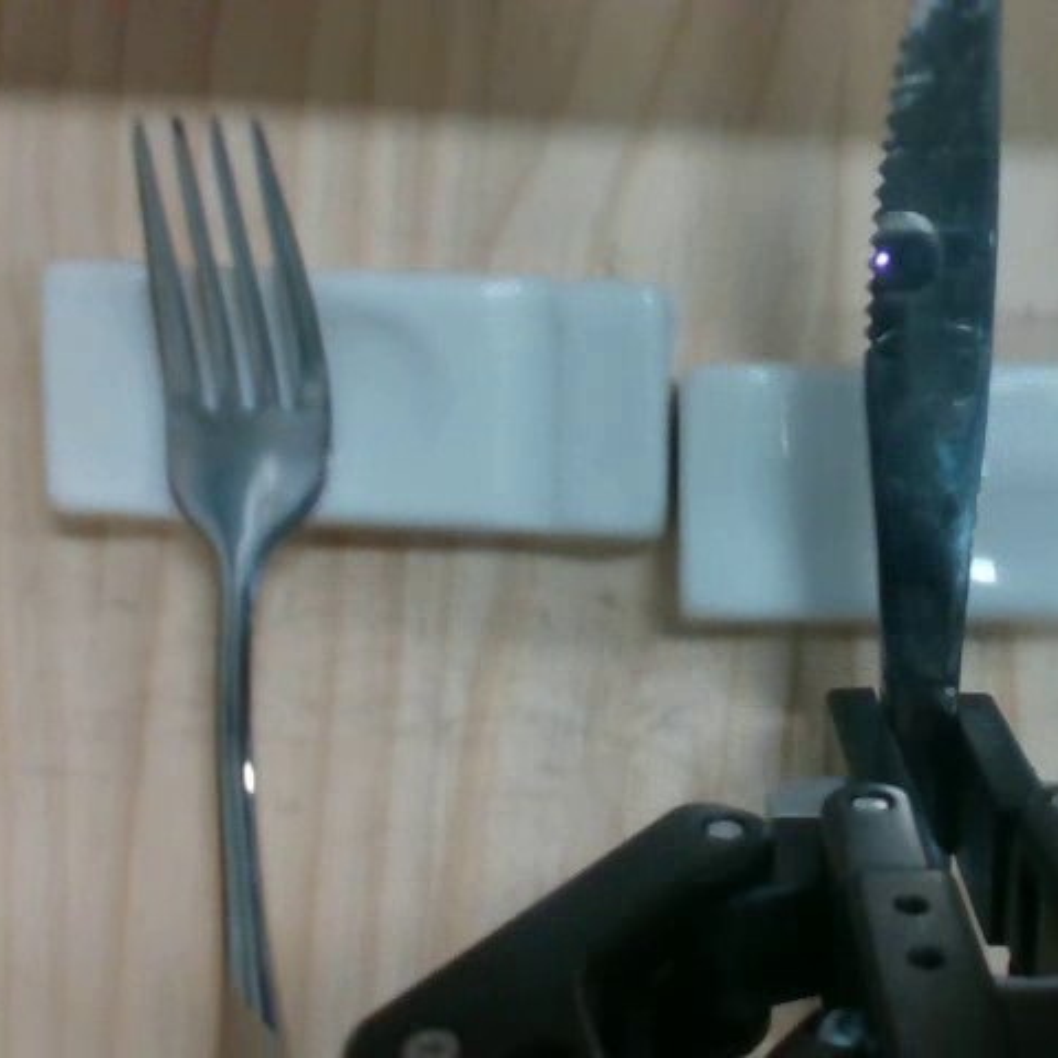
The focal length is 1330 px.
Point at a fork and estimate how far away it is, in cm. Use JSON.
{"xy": [243, 373], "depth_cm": 23.5}
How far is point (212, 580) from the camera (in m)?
0.25
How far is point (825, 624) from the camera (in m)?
0.25
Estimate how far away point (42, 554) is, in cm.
25.6
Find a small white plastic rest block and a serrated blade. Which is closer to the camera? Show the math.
Small white plastic rest block: at (499, 402), depth ≈ 23.5 cm
Serrated blade: at (935, 241), depth ≈ 16.8 cm
Comparison: 16.8 < 23.5
Closer: serrated blade
